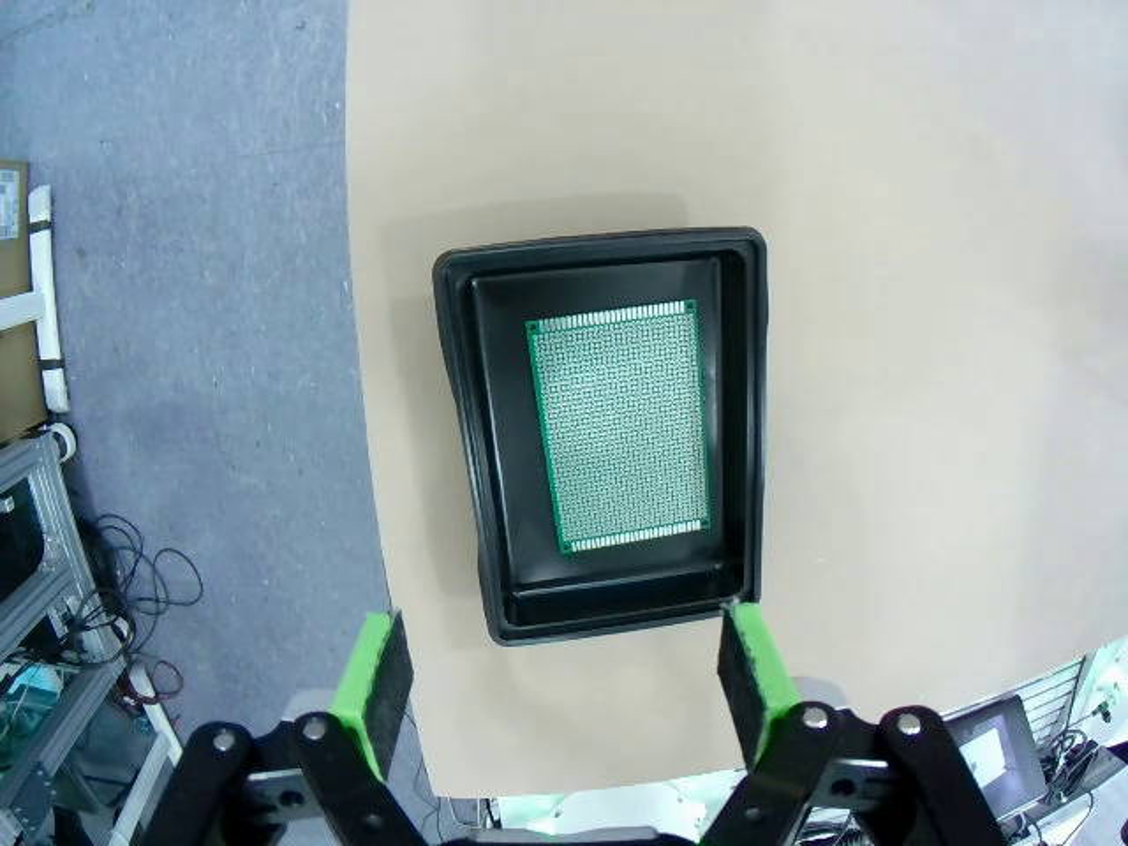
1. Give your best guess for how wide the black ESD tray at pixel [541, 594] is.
I'd say 13.1 cm.
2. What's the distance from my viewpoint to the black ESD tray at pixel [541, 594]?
About 31.9 cm from the camera.
